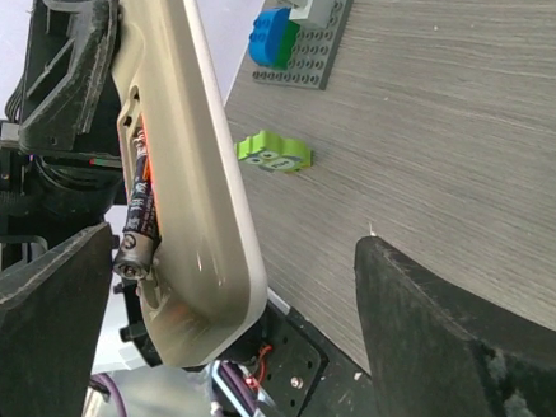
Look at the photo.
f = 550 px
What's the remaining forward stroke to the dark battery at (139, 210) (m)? The forward offset of the dark battery at (139, 210) from the gripper's fingertips along the gripper's pointing direction is 0.011 m.
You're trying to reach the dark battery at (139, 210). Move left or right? Compared with the jaws, the dark battery at (139, 210) is off to the left.
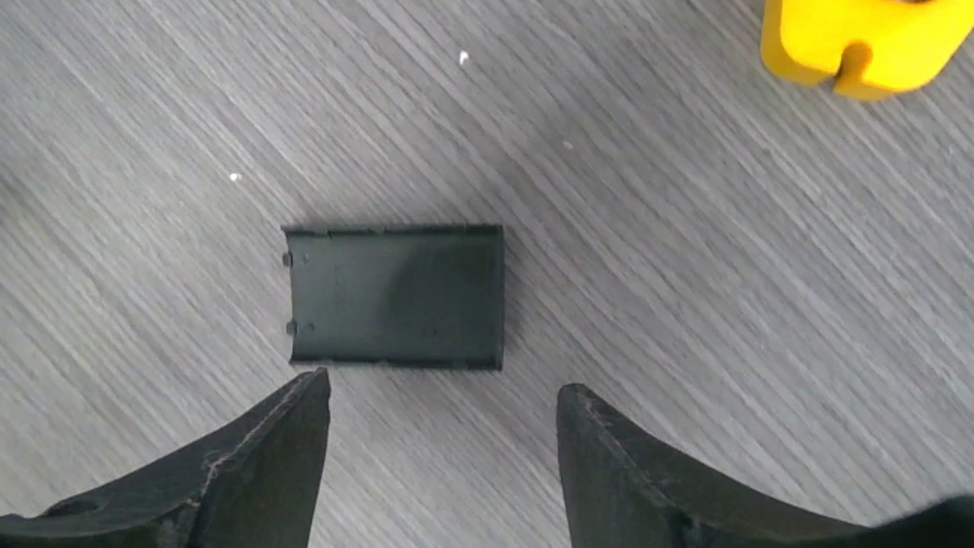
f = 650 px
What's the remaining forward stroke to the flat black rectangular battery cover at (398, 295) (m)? The forward offset of the flat black rectangular battery cover at (398, 295) from the gripper's fingertips along the gripper's pointing direction is 0.038 m.
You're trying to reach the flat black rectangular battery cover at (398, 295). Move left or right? Compared with the jaws, the flat black rectangular battery cover at (398, 295) is off to the left.
